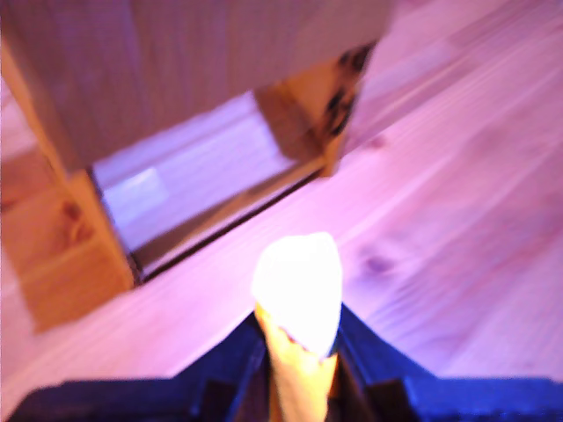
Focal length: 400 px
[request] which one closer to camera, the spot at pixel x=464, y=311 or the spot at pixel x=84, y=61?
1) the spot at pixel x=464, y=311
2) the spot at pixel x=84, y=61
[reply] 2
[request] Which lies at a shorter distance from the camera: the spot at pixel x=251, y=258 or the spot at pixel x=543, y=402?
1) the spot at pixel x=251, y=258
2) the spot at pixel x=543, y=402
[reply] 2
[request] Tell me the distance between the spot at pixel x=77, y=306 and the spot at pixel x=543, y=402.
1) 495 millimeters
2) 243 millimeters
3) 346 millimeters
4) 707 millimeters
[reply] 2
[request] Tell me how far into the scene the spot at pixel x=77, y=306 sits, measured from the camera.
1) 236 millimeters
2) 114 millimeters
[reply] 1
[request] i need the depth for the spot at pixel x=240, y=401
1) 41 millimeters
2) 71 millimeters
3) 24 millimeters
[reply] 2
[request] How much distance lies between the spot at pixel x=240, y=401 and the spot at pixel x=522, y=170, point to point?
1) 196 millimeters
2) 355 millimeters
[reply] 2
